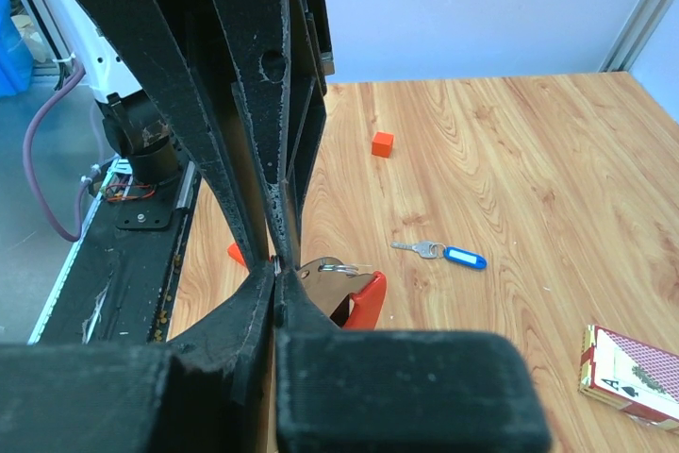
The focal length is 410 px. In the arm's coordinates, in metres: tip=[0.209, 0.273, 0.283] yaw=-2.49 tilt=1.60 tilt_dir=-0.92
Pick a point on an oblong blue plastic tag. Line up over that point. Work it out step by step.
Oblong blue plastic tag: at (456, 255)
Where the gripper would land: (291, 449)
Gap right in the image ~ 0.189 m
Gap up in the image ~ 0.195 m
Image right, in the arm's axes = (cos(yaw), sin(yaw)) = (cos(-2.49), sin(-2.49)) = (-0.795, -0.606)
Image up, in the arm's axes = (-sin(yaw), cos(yaw)) = (0.606, -0.795)
Move = gap right * image right + gap up * image up = 0.189 * (-0.795, -0.606) + 0.195 * (0.606, -0.795) = (-0.032, -0.270) m
Goal = tip + move = (0.209, 0.273) + (-0.032, -0.270) = (0.177, 0.003) m
Distance to move = sqrt((-0.032)**2 + (-0.270)**2) = 0.272 m
Already lined up (within 0.02 m)? 0.272 >= 0.02, so no
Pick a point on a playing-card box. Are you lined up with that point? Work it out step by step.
Playing-card box: at (639, 377)
Where the gripper would land: (291, 449)
Gap right in the image ~ 0.309 m
Gap up in the image ~ 0.049 m
Image right, in the arm's axes = (cos(yaw), sin(yaw)) = (cos(-2.49), sin(-2.49)) = (-0.795, -0.606)
Image up, in the arm's axes = (-sin(yaw), cos(yaw)) = (0.606, -0.795)
Move = gap right * image right + gap up * image up = 0.309 * (-0.795, -0.606) + 0.049 * (0.606, -0.795) = (-0.216, -0.226) m
Goal = tip + move = (0.209, 0.273) + (-0.216, -0.226) = (-0.007, 0.047) m
Distance to move = sqrt((-0.216)**2 + (-0.226)**2) = 0.313 m
Lined up (within 0.02 m)? 0.313 >= 0.02, so no
